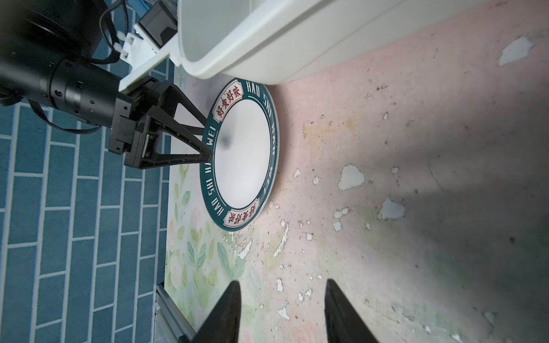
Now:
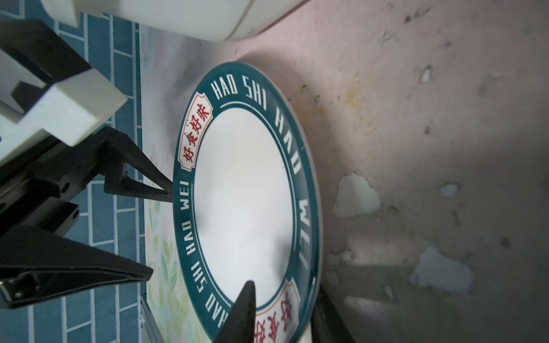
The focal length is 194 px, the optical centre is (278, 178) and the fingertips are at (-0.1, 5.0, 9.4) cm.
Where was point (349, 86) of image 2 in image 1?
[349, 117]
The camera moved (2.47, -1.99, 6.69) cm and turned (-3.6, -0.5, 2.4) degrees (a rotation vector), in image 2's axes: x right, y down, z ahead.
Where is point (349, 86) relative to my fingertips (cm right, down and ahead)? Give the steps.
Same point in image 1: (349, 117)
Lens distortion: small, but non-square pixels can throw off triangulation
Depth by eye ≈ 8.2 cm
Right of the camera ≈ 3.0 cm
Down from the camera ≈ -3.7 cm
From the fingertips = (right, down, depth) − fingertips = (3.0, -3.7, 8.2) − (-0.1, 5.0, 9.4) = (3.1, -8.7, -1.2) cm
Would the fingertips close on that exact spot? no
